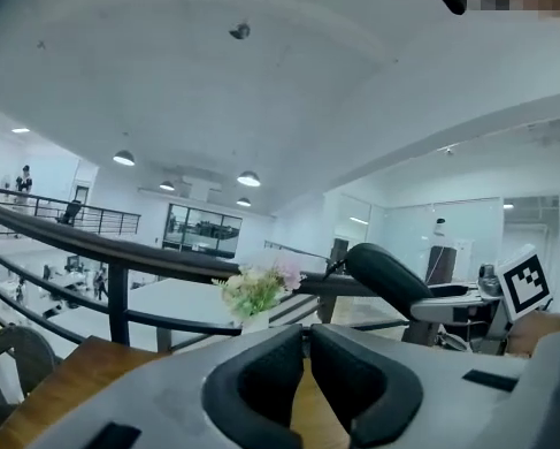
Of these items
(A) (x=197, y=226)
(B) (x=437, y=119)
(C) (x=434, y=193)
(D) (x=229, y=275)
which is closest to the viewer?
(D) (x=229, y=275)

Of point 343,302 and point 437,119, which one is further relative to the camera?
point 343,302

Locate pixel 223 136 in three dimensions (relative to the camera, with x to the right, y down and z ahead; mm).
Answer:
(-1328, -2042, 3809)

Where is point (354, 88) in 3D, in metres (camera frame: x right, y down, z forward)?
(1.030, -2.044, 2.074)

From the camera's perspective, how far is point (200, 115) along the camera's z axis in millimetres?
3217

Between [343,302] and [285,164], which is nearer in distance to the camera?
[343,302]

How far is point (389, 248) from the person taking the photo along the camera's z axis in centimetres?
325.5

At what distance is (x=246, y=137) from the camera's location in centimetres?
377.4

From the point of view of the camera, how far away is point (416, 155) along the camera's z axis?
4.218ft

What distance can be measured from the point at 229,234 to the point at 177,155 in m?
3.272

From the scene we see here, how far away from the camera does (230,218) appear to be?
6672 millimetres

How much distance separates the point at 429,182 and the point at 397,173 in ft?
2.900

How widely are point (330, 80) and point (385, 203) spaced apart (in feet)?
9.094

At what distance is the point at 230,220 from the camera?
667.0cm

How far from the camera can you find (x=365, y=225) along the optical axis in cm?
362.7

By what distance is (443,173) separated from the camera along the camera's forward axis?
2.254m

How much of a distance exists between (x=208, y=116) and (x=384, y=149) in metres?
3.389

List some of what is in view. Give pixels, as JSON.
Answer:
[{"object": "case", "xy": [391, 278]}]
